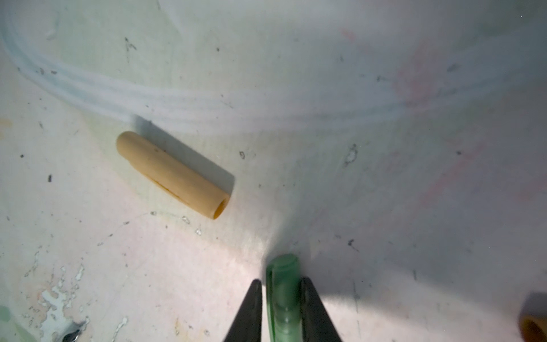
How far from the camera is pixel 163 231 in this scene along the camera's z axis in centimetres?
11.0

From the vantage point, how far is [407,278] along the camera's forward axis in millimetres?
83

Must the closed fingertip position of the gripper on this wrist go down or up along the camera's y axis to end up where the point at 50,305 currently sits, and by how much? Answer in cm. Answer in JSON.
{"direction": "down", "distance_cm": 4.4}

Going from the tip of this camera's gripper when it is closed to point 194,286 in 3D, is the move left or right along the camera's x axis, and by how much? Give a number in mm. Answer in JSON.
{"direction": "left", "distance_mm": 48}

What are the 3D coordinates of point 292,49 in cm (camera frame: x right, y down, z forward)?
(0.6, -4.7, 7.4)

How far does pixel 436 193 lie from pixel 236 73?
91mm

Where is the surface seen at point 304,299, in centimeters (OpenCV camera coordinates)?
(1.1, 4.7, 8.0)

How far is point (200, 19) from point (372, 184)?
0.314ft

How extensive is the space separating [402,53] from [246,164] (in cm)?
7.1

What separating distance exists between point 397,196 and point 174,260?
0.120 m

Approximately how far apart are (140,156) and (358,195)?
0.099 m

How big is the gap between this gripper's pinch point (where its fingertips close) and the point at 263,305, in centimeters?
1.7

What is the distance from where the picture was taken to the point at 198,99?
0.287 ft

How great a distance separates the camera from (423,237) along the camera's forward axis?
0.078 m

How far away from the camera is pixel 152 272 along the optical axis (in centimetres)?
11.9

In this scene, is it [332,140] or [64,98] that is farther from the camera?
[64,98]

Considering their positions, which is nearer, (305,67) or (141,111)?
(305,67)

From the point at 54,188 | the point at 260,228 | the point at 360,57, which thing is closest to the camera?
the point at 360,57

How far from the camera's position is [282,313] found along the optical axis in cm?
9.0

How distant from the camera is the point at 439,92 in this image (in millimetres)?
67

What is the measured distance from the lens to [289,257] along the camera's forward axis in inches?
3.65

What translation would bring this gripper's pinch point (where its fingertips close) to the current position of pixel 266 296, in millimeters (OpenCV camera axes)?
(-5, 5, 3)

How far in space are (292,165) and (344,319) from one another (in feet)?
0.248

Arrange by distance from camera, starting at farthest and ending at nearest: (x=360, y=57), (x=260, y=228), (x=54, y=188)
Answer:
(x=54, y=188) → (x=260, y=228) → (x=360, y=57)

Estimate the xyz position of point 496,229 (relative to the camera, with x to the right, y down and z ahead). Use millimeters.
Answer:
(81, 17, 71)

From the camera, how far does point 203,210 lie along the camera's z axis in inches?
3.42

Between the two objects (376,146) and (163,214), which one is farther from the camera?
(163,214)
